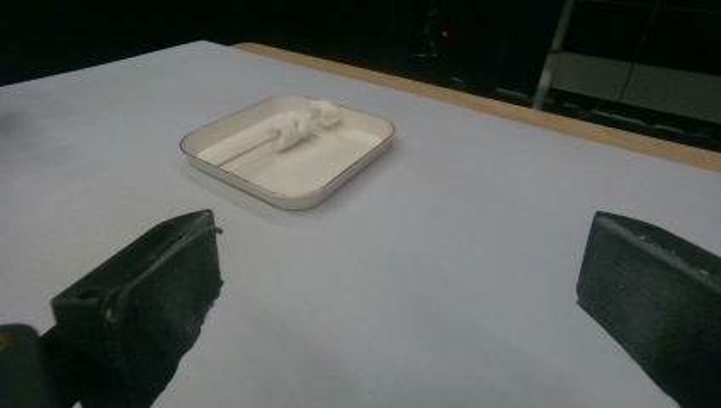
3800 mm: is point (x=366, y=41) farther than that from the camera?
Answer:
no
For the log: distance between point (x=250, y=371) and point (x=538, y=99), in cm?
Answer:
173.3 cm
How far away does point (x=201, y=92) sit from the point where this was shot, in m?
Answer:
0.455 m
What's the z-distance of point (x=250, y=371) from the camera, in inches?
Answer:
6.9 in
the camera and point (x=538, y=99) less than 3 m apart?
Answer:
yes
